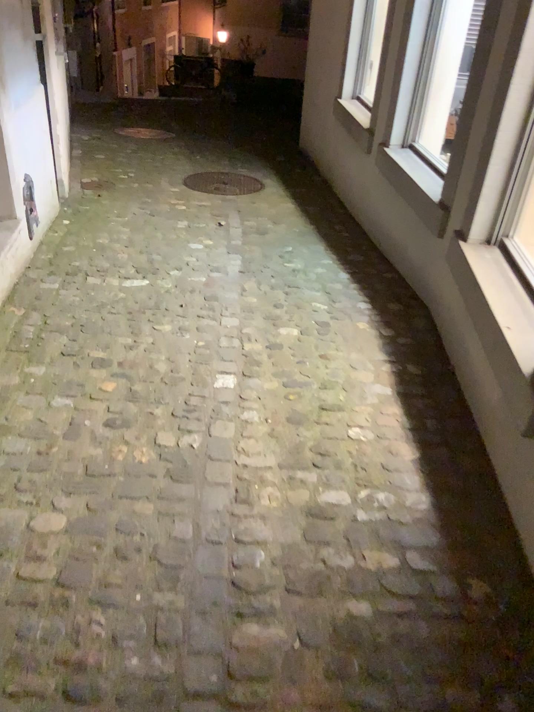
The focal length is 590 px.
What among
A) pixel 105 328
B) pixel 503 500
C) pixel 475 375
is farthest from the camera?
pixel 105 328

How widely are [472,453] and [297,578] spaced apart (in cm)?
80

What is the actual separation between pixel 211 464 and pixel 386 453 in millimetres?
574

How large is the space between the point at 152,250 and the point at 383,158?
1532 millimetres

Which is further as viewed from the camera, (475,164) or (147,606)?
(475,164)

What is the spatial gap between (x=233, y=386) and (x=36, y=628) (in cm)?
113

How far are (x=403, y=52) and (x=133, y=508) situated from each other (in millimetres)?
3001

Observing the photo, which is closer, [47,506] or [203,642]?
[203,642]

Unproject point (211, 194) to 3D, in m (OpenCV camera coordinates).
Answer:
(-0.43, -1.22, 4.69)

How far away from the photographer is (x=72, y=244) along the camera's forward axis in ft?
11.4

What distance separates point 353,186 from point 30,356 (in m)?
2.85

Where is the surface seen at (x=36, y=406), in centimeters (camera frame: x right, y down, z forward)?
(-81, 20, 206)

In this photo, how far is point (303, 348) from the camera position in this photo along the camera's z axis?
8.39ft

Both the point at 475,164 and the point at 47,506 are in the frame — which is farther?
the point at 475,164

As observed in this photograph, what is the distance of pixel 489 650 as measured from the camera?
1.33m

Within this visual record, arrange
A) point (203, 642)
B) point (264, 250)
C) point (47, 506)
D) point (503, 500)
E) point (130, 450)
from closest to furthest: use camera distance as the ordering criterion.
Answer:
point (203, 642) → point (47, 506) → point (503, 500) → point (130, 450) → point (264, 250)

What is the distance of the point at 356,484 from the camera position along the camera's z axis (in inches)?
70.9

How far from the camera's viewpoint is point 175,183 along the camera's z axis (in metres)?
4.91

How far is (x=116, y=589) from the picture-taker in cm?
143

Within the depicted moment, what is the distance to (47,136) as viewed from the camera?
363cm

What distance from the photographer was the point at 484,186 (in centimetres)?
229

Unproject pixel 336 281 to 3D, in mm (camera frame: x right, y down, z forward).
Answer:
(392, -374, 3266)

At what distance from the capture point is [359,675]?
126cm
